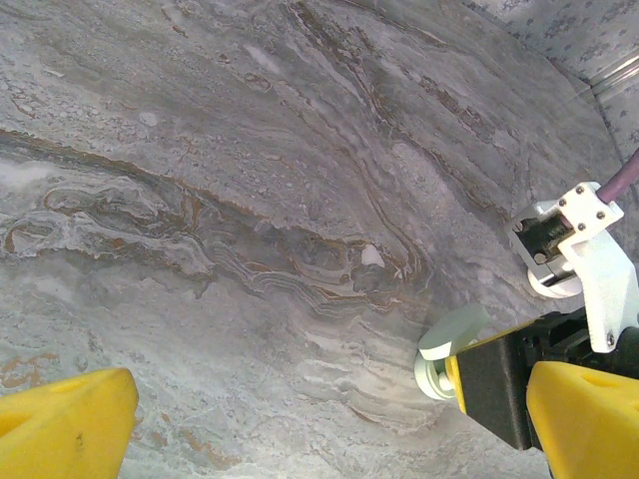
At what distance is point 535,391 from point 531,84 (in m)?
0.63

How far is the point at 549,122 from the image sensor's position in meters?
0.57

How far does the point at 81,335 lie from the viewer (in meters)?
0.19

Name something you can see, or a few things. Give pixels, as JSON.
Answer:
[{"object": "case", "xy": [449, 349]}]

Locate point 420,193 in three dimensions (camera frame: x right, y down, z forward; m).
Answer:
(0.088, -0.043, 0.358)

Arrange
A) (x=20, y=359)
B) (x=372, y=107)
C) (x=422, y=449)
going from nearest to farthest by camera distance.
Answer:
(x=20, y=359), (x=422, y=449), (x=372, y=107)

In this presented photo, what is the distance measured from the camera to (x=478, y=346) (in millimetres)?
214

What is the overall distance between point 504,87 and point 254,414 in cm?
52.8

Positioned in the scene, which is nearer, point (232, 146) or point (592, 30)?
point (232, 146)

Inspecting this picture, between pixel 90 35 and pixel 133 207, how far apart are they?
0.387 ft

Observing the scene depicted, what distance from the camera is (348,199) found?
308mm

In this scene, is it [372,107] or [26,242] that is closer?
[26,242]

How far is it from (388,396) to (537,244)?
14.0cm

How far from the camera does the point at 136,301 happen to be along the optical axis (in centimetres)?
20.4

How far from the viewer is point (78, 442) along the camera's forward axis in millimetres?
73

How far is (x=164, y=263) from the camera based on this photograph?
218mm

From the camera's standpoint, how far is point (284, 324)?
0.797ft

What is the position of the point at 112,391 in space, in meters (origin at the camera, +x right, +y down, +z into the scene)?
(-0.046, 0.033, 0.084)
